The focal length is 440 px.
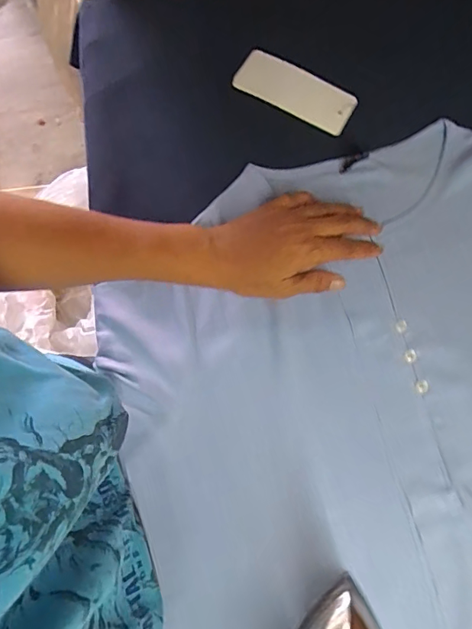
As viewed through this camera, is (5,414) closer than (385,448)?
Yes

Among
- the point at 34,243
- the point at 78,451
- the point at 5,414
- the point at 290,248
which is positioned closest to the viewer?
the point at 5,414

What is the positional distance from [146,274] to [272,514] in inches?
8.84

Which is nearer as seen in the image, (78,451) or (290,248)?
(78,451)

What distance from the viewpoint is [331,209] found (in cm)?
37.2

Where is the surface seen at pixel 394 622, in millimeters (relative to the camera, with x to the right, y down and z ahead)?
(123, 240, 342)

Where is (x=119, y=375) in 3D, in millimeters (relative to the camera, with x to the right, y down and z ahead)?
(-101, 53, 381)

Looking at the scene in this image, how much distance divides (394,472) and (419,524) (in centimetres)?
4.4

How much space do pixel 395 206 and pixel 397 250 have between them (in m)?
0.044

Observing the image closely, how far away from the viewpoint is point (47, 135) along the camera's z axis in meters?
1.430

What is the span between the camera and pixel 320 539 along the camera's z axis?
359 millimetres

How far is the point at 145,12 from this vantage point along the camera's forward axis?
44.0 cm

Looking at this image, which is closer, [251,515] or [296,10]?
[251,515]

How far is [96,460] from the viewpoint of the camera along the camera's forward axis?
239 millimetres

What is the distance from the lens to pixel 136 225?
33.0 cm

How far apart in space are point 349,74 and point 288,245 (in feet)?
1.324

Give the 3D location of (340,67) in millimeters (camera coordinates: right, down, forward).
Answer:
(142, -337, 599)

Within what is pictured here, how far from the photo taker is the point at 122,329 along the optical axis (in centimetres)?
40.1

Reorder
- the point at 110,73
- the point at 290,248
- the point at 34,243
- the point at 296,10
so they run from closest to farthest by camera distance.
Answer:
the point at 34,243, the point at 290,248, the point at 110,73, the point at 296,10

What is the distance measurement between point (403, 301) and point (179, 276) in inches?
7.89

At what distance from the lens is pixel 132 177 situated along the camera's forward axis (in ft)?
1.542

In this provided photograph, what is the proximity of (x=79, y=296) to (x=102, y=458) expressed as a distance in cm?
111.0

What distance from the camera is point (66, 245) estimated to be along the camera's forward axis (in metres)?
0.308
